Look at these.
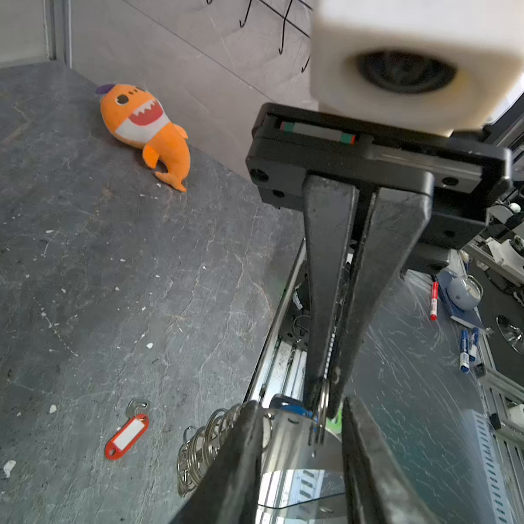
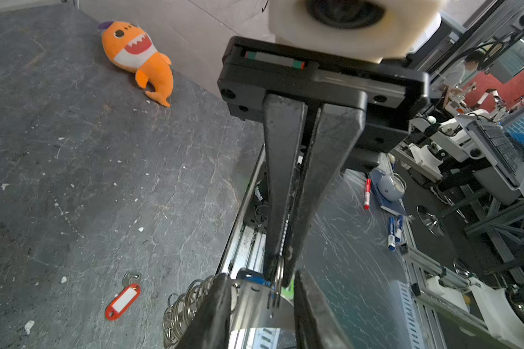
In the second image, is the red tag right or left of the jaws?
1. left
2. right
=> 1
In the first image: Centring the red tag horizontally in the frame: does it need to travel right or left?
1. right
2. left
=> 1
